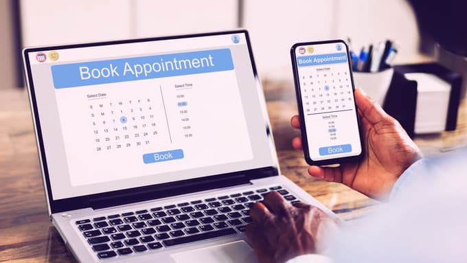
[request] I'm wondering whether the smartphone is less wide than 2 inches. True or false?
[reply] false
[request] I'd like the distance from the camera to the laptop keyboard. I need it in inches.
[reply] around 45.0 inches
[request] I'd like the real length of the laptop key at (199, 237), please. I need it in inches.
[reply] around 3.5 inches
[request] I need to know which is larger in reality, the laptop keyboard or the smartphone.
[reply] the laptop keyboard
